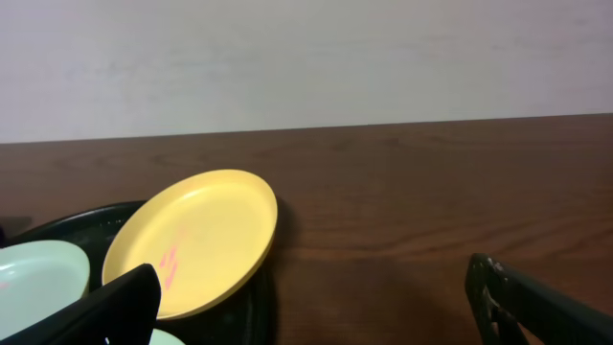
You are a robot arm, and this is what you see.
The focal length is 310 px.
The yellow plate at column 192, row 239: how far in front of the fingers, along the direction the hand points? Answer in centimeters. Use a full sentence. Along the tool axis, the yellow plate at column 192, row 239 sits beyond the tool tip by 20.8 cm.
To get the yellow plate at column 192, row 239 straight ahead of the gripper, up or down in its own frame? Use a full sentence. For pointing at the yellow plate at column 192, row 239, the required vertical shift in the gripper frame is down.
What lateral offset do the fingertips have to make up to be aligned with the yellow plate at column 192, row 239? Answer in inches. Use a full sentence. Laterally, the yellow plate at column 192, row 239 lies away from the gripper tips by 4.9 in left.
